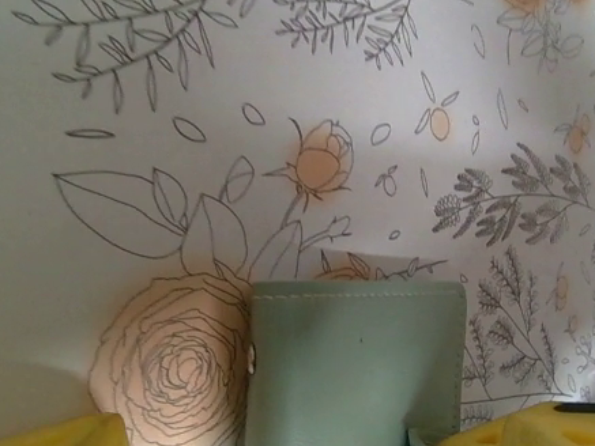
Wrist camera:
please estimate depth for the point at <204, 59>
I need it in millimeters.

Around 108 millimeters.

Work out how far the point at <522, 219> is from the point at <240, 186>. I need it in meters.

Best guess: 0.117 meters.

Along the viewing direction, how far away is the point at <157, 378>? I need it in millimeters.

The depth is 104 millimeters.

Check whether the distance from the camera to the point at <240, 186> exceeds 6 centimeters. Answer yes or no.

Yes.

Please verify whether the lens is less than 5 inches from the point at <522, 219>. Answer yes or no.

No.

